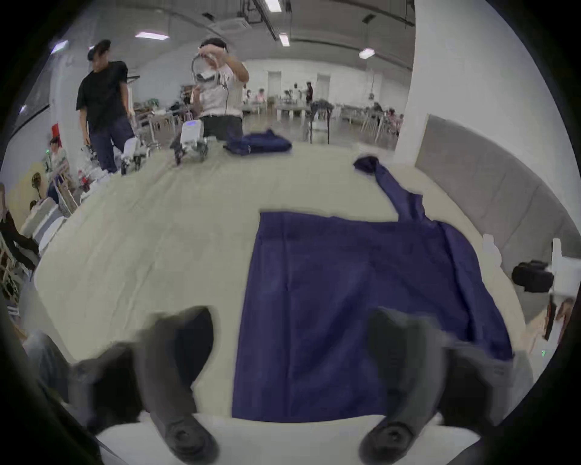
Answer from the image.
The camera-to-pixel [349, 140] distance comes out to 3330 millimetres.
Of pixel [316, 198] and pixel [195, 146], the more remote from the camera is pixel [195, 146].
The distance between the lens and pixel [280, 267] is 291 millimetres.
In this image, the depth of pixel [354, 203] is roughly 461 millimetres.
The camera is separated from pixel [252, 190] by 472 millimetres.
